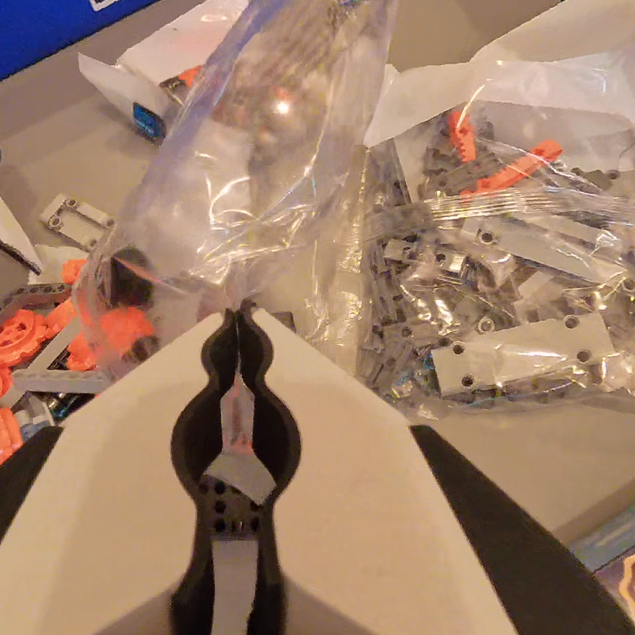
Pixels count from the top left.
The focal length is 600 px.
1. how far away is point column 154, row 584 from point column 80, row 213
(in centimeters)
33 cm.
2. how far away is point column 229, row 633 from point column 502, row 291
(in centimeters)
20 cm.
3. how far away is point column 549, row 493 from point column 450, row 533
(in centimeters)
22 cm.
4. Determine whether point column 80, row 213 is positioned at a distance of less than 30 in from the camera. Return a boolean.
True
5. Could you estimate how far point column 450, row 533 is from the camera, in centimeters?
8 cm.
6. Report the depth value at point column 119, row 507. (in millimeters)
75 mm.
